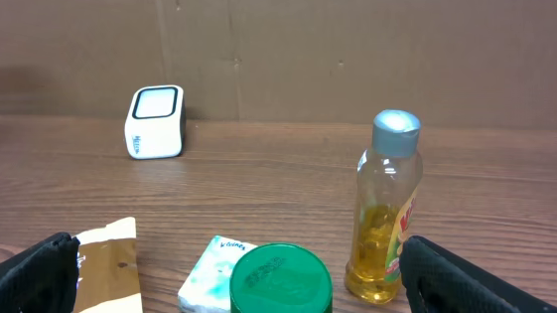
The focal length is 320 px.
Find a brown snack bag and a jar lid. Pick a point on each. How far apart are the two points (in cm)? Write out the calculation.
Brown snack bag: at (107, 293), depth ≈ 22.5 cm
Jar lid: at (280, 278), depth ≈ 20.8 cm
Difference across the image ≈ 12.1 cm
Depth difference = 22.5 - 20.8 = 1.7 cm
Distance = √(difference across the image² + depth difference²) = √(12.1² + 1.7²) = 12.2 cm
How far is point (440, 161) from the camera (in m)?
0.47
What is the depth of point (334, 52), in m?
0.56
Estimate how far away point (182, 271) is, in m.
0.32
